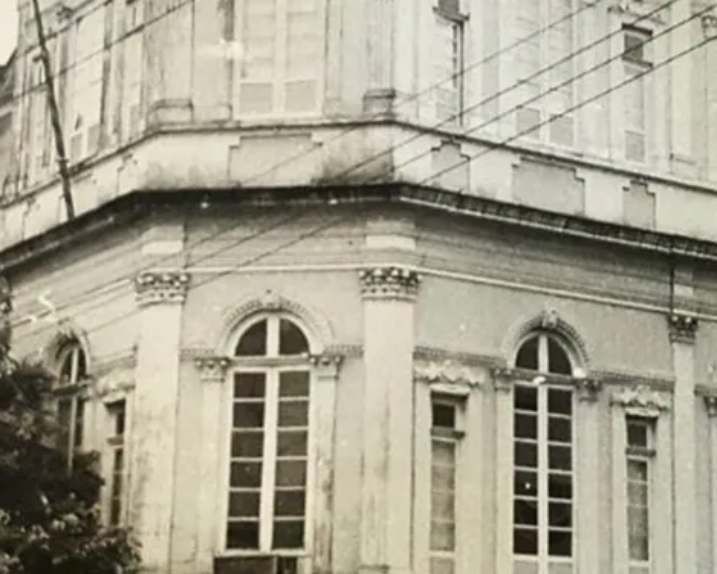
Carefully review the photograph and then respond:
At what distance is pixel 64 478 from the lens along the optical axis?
65.9 feet

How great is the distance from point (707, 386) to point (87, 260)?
7592mm

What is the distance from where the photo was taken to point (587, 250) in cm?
2116

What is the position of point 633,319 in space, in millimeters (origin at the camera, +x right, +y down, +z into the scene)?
(3265, 380, 21581)

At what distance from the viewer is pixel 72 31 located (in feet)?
76.6

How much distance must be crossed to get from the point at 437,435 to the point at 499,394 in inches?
36.0

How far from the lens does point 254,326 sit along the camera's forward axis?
2027cm

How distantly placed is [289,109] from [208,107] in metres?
0.95

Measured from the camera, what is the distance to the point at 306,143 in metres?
20.3

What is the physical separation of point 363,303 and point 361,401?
106 cm

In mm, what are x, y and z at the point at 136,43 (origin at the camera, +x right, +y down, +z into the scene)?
(-2614, -2875, 21909)

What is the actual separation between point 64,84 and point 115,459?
199 inches

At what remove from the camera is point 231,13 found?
20.9 metres

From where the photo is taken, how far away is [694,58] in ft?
74.3

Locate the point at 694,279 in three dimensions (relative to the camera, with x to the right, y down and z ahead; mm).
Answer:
(4094, -95, 22097)

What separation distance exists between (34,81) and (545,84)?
701 cm

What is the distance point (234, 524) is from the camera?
64.9ft

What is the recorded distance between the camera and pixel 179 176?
68.0 feet
